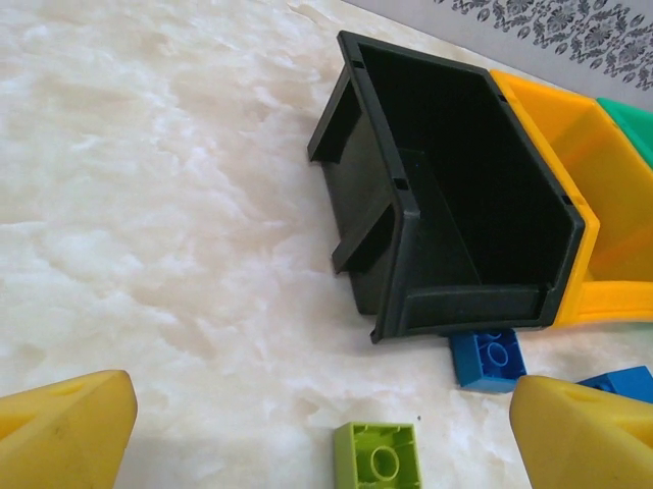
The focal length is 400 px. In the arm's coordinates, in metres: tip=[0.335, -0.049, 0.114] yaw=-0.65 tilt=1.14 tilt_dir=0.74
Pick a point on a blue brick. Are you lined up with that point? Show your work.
Blue brick: at (488, 357)
Where the gripper would land if lowered vertically: (233, 462)
Gap right in the image ≈ 0.129 m
Gap up in the image ≈ 0.057 m
Image right, in the arm's axes = (cos(yaw), sin(yaw)) = (cos(-0.65), sin(-0.65)) = (0.796, -0.605)
Image up, in the arm's axes = (-sin(yaw), cos(yaw)) = (0.605, 0.796)
Move = gap right · image right + gap up · image up = 0.129 · (0.796, -0.605) + 0.057 · (0.605, 0.796) = (0.137, -0.033) m
Goal = tip + move = (0.335, -0.049) + (0.137, -0.033) = (0.472, -0.082) m
Distance to move = √(0.137² + (-0.033)²) = 0.141 m
Lined up (within 0.02 m)? 0.141 ≥ 0.02, so no
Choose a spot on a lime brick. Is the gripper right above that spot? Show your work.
Lime brick: at (375, 456)
Where the gripper would land if lowered vertically: (233, 462)
Gap right in the image ≈ 0.060 m
Gap up in the image ≈ 0.004 m
Image right, in the arm's axes = (cos(yaw), sin(yaw)) = (cos(-0.65), sin(-0.65)) = (0.796, -0.605)
Image up, in the arm's axes = (-sin(yaw), cos(yaw)) = (0.605, 0.796)
Move = gap right · image right + gap up · image up = 0.060 · (0.796, -0.605) + 0.004 · (0.605, 0.796) = (0.050, -0.033) m
Goal = tip + move = (0.335, -0.049) + (0.050, -0.033) = (0.385, -0.082) m
Distance to move = √(0.050² + (-0.033)²) = 0.060 m
Lined up (within 0.02 m)? 0.060 ≥ 0.02, so no
